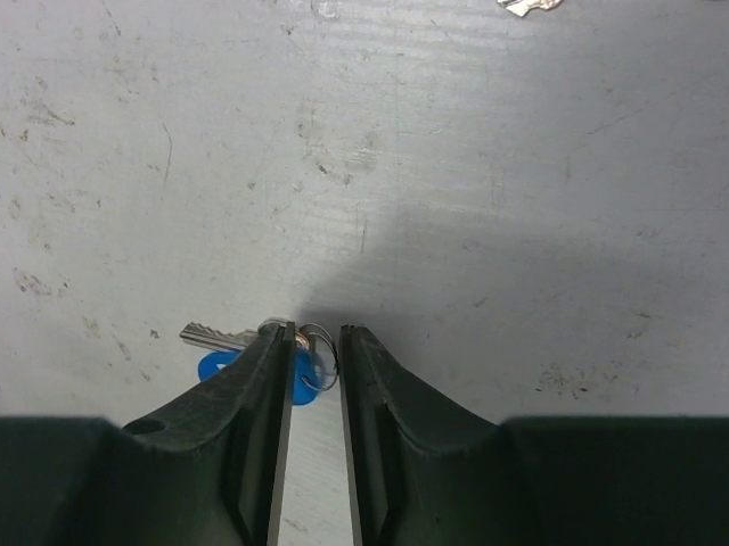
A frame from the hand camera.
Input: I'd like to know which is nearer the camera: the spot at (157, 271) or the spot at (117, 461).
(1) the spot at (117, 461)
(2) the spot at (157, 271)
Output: (1) the spot at (117, 461)
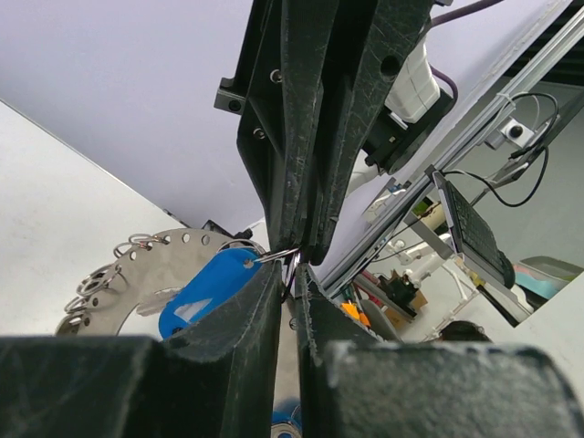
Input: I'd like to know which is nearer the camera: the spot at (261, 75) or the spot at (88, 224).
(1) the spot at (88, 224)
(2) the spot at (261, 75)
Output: (2) the spot at (261, 75)
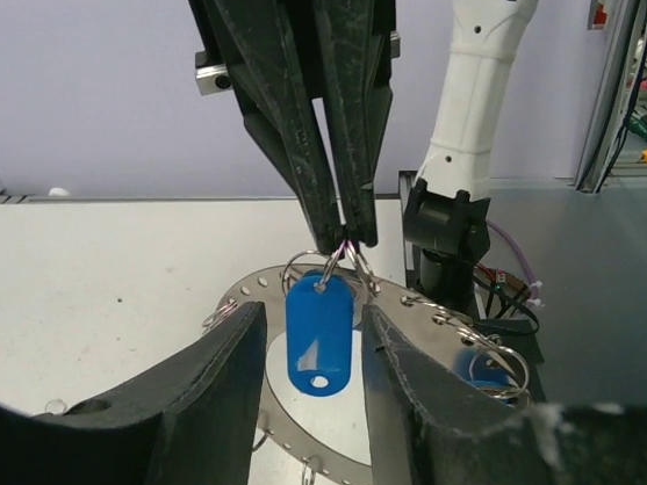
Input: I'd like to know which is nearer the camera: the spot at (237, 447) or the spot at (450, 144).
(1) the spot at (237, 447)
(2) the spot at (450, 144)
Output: (1) the spot at (237, 447)
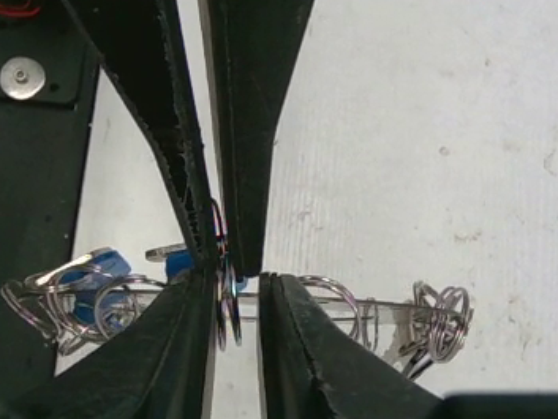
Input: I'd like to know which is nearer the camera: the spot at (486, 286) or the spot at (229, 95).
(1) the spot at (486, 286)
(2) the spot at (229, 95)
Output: (2) the spot at (229, 95)
